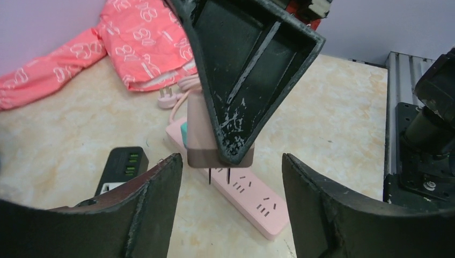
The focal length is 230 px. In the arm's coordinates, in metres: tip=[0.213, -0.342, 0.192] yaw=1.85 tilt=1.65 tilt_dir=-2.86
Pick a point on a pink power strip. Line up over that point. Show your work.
Pink power strip: pixel (253, 198)
Spot straight below the gripper: (231, 159)
Gap right in the picture ~ 0.023 m
Gap up in the picture ~ 0.053 m, after correcting for the viewing angle (in raw pixels, the point is below the landing spot)
Picture right, in the arm's axes = (cos(yaw), sin(yaw)) = (cos(1.85), sin(1.85)) = (-0.276, 0.961)
Picture up, in the arm's axes = (-sin(yaw), cos(yaw)) = (-0.961, -0.276)
Move = gap right * picture right + gap up * picture up = 0.023 * (-0.276, 0.961) + 0.053 * (-0.961, -0.276) = (-0.057, 0.007) m
New position = tip + move = (0.213, -0.342) + (-0.057, 0.007) = (0.156, -0.335) m
Distance to move = sqrt((-0.057)**2 + 0.007**2) = 0.057 m
Lined up before the move (within 0.02 m)? 0.057 >= 0.02, so no
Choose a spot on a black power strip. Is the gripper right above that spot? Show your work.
Black power strip: pixel (127, 163)
Spot straight below the gripper: (231, 159)
Gap right in the picture ~ -0.150 m
Gap up in the picture ~ 0.102 m
Picture right, in the arm's axes = (cos(yaw), sin(yaw)) = (cos(1.85), sin(1.85)) = (-0.276, 0.961)
Picture up, in the arm's axes = (-sin(yaw), cos(yaw)) = (-0.961, -0.276)
Move = gap right * picture right + gap up * picture up = -0.150 * (-0.276, 0.961) + 0.102 * (-0.961, -0.276) = (-0.057, -0.172) m
New position = tip + move = (0.213, -0.342) + (-0.057, -0.172) = (0.156, -0.514) m
Distance to move = sqrt((-0.057)**2 + (-0.172)**2) = 0.181 m
Lined up (within 0.02 m)? 0.181 >= 0.02, so no
